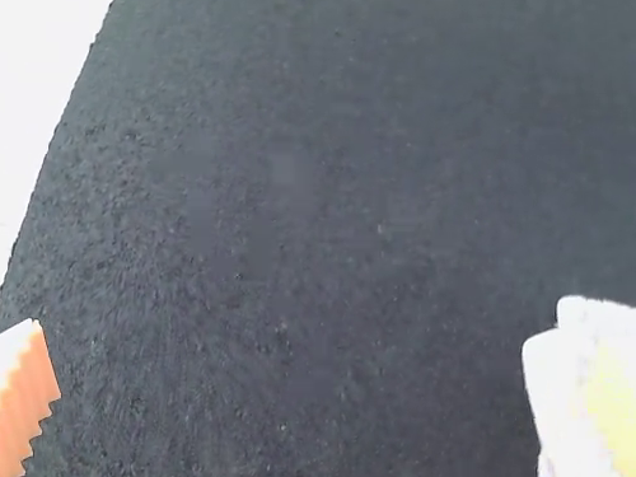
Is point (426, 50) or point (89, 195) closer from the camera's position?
point (89, 195)

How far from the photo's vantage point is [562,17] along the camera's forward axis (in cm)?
41.0

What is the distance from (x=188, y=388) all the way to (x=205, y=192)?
95 mm

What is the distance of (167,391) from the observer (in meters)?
0.27

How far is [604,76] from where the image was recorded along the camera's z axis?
383 millimetres

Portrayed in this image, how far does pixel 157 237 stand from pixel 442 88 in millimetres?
170

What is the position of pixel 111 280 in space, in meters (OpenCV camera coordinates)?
(-0.090, 0.019, 0.295)

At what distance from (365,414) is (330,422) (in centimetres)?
1.5

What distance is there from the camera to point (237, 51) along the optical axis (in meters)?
0.37

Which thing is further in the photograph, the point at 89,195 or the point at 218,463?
the point at 89,195

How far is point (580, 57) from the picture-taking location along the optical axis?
0.39 meters

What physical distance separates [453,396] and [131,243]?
6.09 inches

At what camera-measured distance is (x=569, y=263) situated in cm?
31.2

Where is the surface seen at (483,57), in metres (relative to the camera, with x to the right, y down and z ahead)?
(0.095, -0.103, 0.381)

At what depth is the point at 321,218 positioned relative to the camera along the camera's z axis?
0.32 metres

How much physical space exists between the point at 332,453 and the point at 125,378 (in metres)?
0.09

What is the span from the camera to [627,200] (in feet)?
1.09

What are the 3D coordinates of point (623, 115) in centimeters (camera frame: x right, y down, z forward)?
(17.7, -7.1, 36.7)

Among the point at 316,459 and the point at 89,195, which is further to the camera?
the point at 89,195

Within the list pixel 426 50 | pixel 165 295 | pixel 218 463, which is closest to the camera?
pixel 218 463

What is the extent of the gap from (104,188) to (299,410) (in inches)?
5.51

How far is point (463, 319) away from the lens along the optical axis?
29.5cm

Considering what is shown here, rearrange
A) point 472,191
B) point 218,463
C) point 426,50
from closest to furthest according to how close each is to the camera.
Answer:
point 218,463
point 472,191
point 426,50
